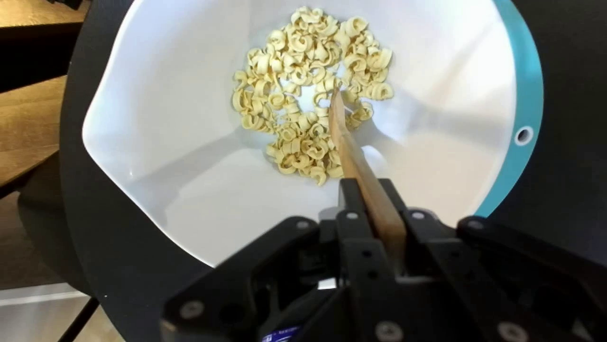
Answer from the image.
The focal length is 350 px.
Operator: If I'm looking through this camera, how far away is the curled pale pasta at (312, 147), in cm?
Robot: 38.8 centimeters.
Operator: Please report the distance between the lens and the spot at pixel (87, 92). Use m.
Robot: 0.402 meters.
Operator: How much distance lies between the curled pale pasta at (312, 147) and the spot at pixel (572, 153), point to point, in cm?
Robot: 32.0 centimeters.
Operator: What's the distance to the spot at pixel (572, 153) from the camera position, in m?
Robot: 0.426 meters.
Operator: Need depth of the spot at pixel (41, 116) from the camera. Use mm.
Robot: 1220 millimeters.
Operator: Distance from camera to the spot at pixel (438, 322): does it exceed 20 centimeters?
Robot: No.
